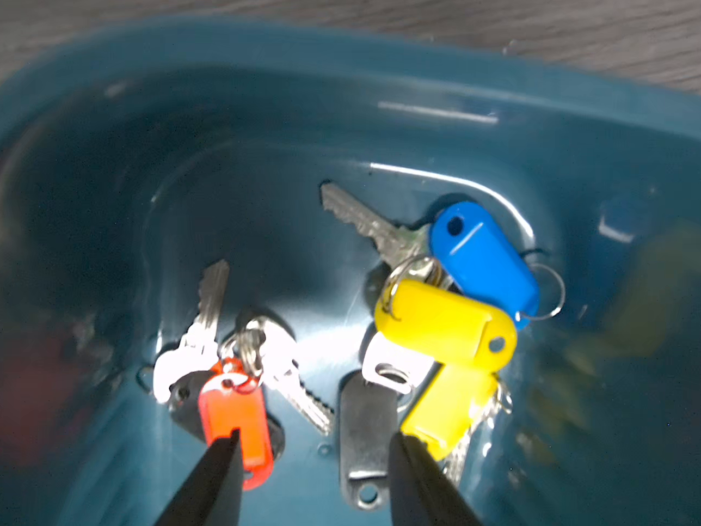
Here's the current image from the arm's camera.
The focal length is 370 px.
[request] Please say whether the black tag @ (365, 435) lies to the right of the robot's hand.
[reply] yes
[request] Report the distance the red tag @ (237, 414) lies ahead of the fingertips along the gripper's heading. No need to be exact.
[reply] roughly 1 inch
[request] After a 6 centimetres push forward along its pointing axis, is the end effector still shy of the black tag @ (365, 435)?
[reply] no
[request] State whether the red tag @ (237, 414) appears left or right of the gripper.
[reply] left
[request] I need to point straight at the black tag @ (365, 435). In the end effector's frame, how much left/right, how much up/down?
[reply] 2.2 centimetres right, then 3.1 centimetres down
